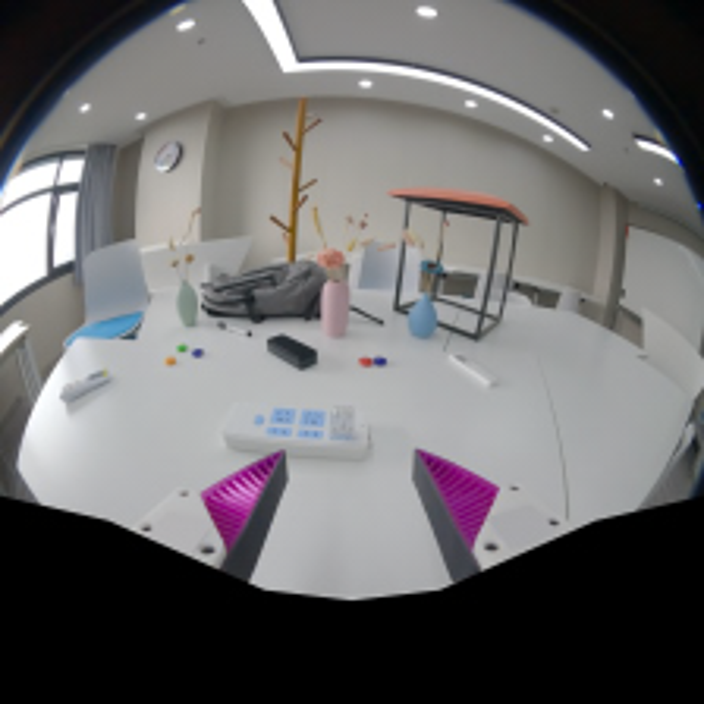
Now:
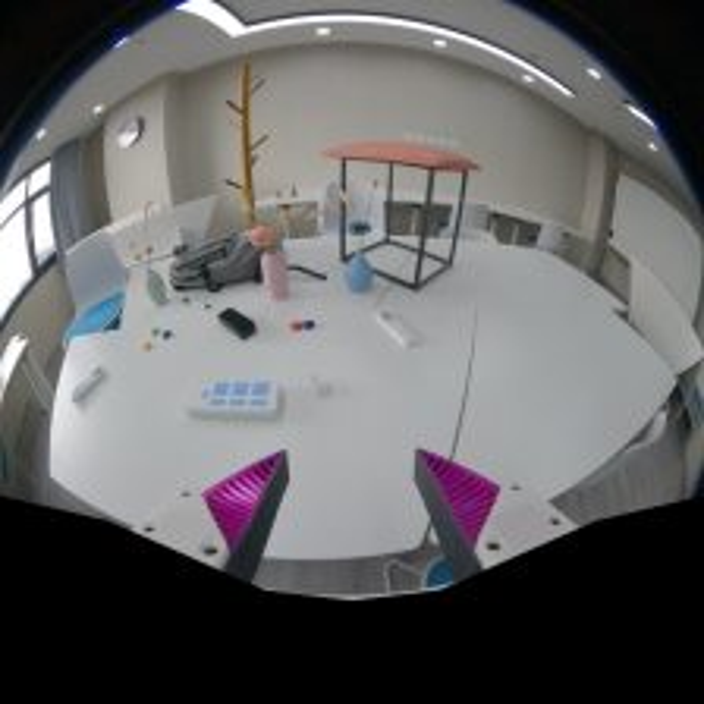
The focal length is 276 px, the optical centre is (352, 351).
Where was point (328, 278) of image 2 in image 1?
[385, 323]
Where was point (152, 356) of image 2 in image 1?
[177, 372]
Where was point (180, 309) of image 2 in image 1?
[214, 333]
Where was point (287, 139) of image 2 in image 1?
[321, 198]
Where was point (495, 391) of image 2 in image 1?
[578, 425]
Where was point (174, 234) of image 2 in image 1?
[203, 270]
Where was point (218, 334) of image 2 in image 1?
[267, 360]
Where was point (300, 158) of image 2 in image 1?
[332, 220]
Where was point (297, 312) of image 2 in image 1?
[360, 350]
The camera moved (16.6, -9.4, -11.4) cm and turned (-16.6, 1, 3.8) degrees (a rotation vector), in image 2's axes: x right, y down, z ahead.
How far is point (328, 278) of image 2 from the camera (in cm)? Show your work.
Match in image 1: (385, 323)
Lens distortion: small
Corrected for the turn = (385, 323) rotated by (16.6, -1, -3.8) degrees = (378, 235)
Parallax in x = 378 − 328 = 50 px
Pixels from centre = 378 − 352 = 26 px
Depth = (focal length × move right − pixels from centre × move ahead) ÷ parallax = (276 × 16.6 − 26 × (-11.4)) ÷ 50 = (4581.6 − (-296.4)) ÷ 50 = 4878 ÷ 50 = 97.6 cm
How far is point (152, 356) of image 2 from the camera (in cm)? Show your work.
Match in image 1: (177, 372)
Lens distortion: too large to triangulate
Depth by eye ≈ 63.7 cm
